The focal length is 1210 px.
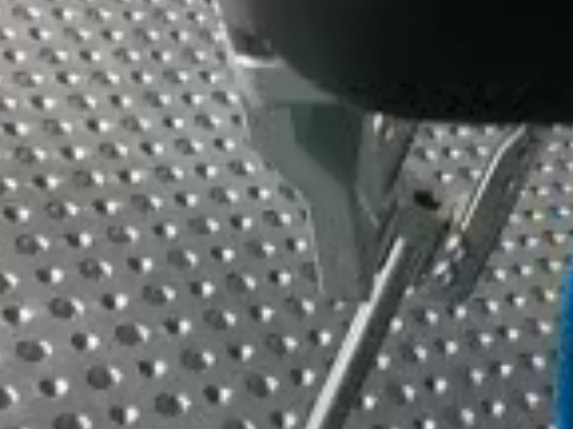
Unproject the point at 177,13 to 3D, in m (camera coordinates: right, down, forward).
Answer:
(-0.045, -0.084, 0.522)

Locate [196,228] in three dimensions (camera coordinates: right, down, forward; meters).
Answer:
(-0.030, 0.005, 0.419)

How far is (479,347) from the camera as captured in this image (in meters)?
0.405

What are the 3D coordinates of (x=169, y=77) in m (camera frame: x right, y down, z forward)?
(-0.045, -0.053, 0.485)

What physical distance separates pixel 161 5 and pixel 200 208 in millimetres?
134

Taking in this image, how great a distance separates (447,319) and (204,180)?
9.9cm

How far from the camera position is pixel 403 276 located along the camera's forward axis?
0.817ft

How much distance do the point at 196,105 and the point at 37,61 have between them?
0.058 metres

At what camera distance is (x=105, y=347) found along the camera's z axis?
35.9cm

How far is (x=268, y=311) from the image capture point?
0.391 m

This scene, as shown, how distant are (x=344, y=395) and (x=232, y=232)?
152mm

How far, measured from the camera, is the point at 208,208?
0.424m

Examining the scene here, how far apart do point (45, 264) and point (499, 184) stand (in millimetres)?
188

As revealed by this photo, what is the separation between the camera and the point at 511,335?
41.8 cm

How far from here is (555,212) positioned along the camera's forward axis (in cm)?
49.0

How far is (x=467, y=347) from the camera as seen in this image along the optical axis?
0.403 metres

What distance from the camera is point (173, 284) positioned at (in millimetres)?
389

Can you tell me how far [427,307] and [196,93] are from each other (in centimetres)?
13.1
